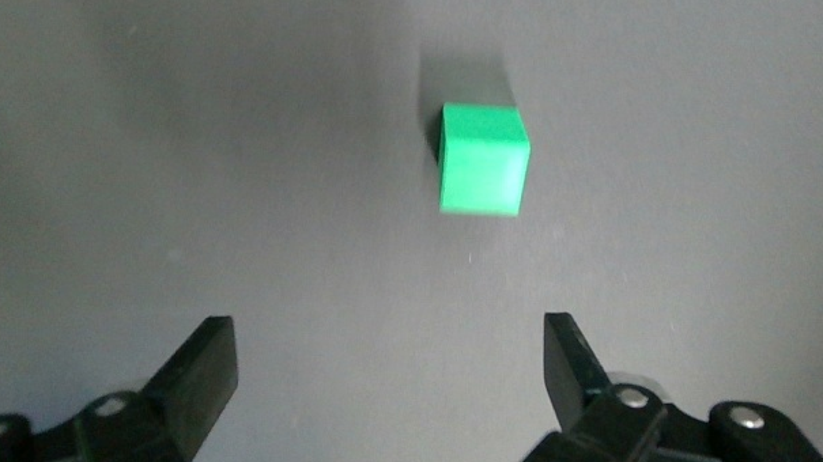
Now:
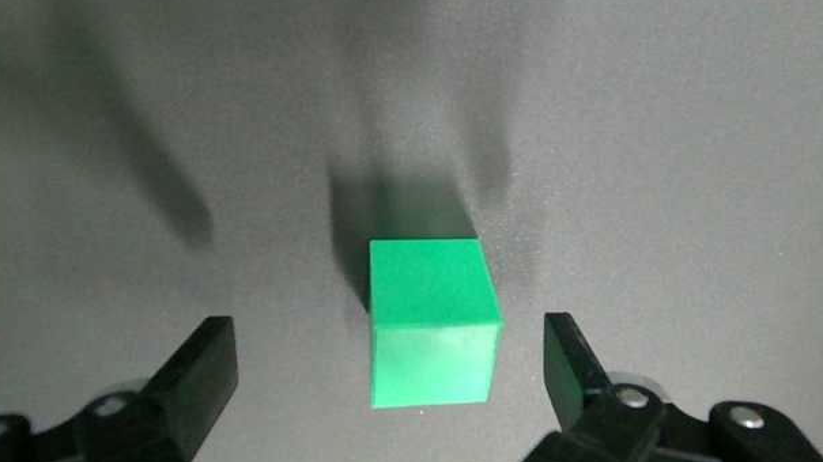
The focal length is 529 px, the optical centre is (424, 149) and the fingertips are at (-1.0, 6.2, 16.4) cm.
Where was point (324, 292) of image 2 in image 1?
[409, 142]
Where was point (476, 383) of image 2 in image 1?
[512, 195]
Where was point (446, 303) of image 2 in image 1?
[494, 131]
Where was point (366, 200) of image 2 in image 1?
[440, 73]
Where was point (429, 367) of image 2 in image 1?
[481, 178]
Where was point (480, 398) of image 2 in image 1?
[514, 210]
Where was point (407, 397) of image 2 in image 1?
[465, 202]
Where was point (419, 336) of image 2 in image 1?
[475, 149]
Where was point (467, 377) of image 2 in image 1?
[505, 188]
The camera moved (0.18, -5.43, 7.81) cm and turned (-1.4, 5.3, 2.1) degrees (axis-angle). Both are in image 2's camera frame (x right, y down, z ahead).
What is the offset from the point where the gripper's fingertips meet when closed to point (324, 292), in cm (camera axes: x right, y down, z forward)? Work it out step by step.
In image 1: (409, 142)
Lens distortion: small
Without the rotation = (409, 142) rotated by (1.4, -5.3, -2.1) degrees = (359, 130)
Shift in y = 130 − 292 = -162 px
Pixels from centre = 130 − 149 = -19 px
Depth = (focal length × move down − pixels from centre × move ahead) ÷ shift = (529 × (-5.43) − (-19) × 7.81) ÷ (-162) = (-2872.47 − (-148.39)) ÷ (-162) = -2724.08 ÷ (-162) = 16.8 cm
Right of the camera = (x − centre x) × depth ÷ focal length = (324 − 424) × 16.8 ÷ 529 = -3.2 cm
Down from the camera = (y − centre y) × depth ÷ focal length = (292 − 149) × 16.8 ÷ 529 = 4.5 cm
From the fingertips = (right, down, depth) − fingertips = (-3.2, 4.5, 16.8) − (-1.0, 6.2, 16.4) = (-2.2, -1.7, 0.4) cm
Between the fingers? maybe
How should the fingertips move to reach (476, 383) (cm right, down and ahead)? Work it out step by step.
In image 1: (512, 195)
Lens distortion: small
Without the rotation = (512, 195) rotated by (1.4, -5.3, -2.1) degrees = (464, 179)
Shift in y = 179 − 383 = -204 px
Pixels from centre = 179 − 149 = 30 px
Depth = (focal length × move down − pixels from centre × move ahead) ÷ shift = (529 × (-5.43) − 30 × 7.81) ÷ (-204) = (-2872.47 − 234.3) ÷ (-204) = -3106.77 ÷ (-204) = 15.2 cm
Right of the camera = (x − centre x) × depth ÷ focal length = (476 − 424) × 15.2 ÷ 529 = 1.5 cm
Down from the camera = (y − centre y) × depth ÷ focal length = (383 − 149) × 15.2 ÷ 529 = 6.7 cm
From the fingertips = (right, down, depth) − fingertips = (1.5, 6.7, 15.2) − (-1.0, 6.2, 16.4) = (2.5, 0.5, -1.2) cm
Between the fingers? maybe
